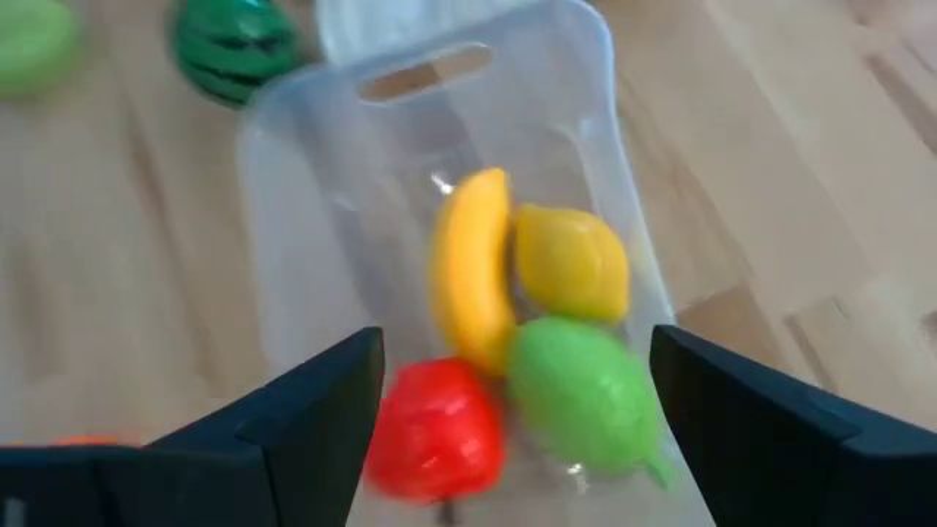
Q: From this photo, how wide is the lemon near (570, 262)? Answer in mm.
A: 46 mm.
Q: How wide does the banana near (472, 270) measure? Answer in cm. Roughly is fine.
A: 3 cm.
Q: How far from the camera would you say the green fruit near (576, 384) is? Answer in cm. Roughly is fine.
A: 17 cm.
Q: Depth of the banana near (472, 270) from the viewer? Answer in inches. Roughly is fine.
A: 8 in.
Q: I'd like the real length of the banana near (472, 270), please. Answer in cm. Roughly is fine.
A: 8 cm.
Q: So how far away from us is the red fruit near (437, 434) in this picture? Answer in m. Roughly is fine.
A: 0.18 m.
